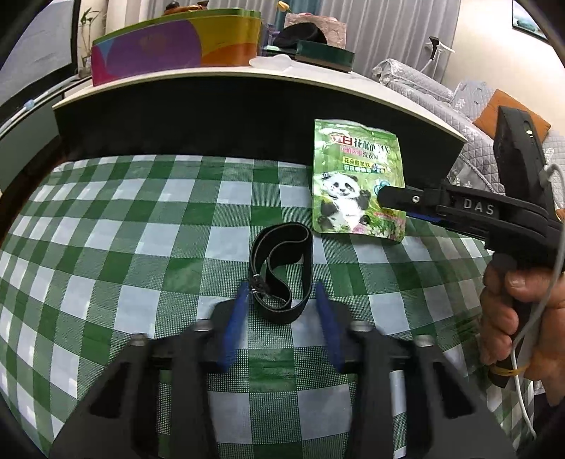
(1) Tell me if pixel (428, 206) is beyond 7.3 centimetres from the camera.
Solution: yep
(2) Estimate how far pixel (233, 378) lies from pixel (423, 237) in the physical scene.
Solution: roughly 21.8 centimetres
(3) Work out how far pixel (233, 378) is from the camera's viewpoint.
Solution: roughly 9.8 centimetres
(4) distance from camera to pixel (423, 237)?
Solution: roughly 19.8 centimetres
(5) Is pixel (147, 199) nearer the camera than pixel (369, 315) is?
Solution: nope
